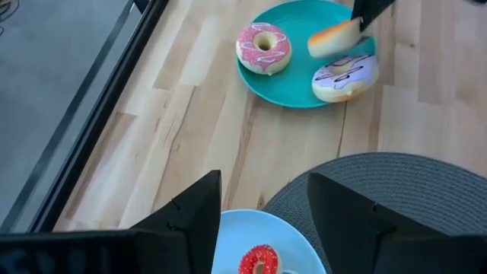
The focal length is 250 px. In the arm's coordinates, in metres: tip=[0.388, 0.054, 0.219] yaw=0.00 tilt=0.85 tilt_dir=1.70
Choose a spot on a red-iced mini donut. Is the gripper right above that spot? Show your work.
Red-iced mini donut: at (259, 261)
Where the gripper would land: (281, 235)
Offset right in the picture ≈ -0.025 m
Offset up in the picture ≈ -0.027 m
Picture right, in the arm's axes = (cos(yaw), sin(yaw)) = (cos(0.00), sin(0.00)) = (1.000, 0.000)
Picture up, in the arm's axes = (-sin(yaw), cos(yaw)) = (0.000, 1.000)
Move = offset right × picture right + offset up × picture up = -0.025 × (1.000, 0.000) + (-0.027) × (0.000, 1.000) = (-0.025, -0.027) m
Goal = tip + move = (0.388, 0.054) + (-0.025, -0.027) = (0.363, 0.027) m
Distance to move = √((-0.025)² + (-0.027)²) = 0.037 m
Lined up (within 0.02 m)? 0.037 ≥ 0.02, so no
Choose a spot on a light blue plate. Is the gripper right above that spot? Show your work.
Light blue plate: at (227, 243)
Where the gripper would land: (281, 235)
Offset right in the picture ≈ -0.064 m
Offset up in the picture ≈ -0.007 m
Picture right, in the arm's axes = (cos(yaw), sin(yaw)) = (cos(0.00), sin(0.00)) = (1.000, 0.000)
Picture up, in the arm's axes = (-sin(yaw), cos(yaw)) = (0.000, 1.000)
Move = offset right × picture right + offset up × picture up = -0.064 × (1.000, 0.000) + (-0.007) × (0.000, 1.000) = (-0.064, -0.007) m
Goal = tip + move = (0.388, 0.054) + (-0.064, -0.007) = (0.324, 0.047) m
Distance to move = √((-0.064)² + (-0.007)²) = 0.064 m
Lined up (within 0.02 m)? 0.064 ≥ 0.02, so no
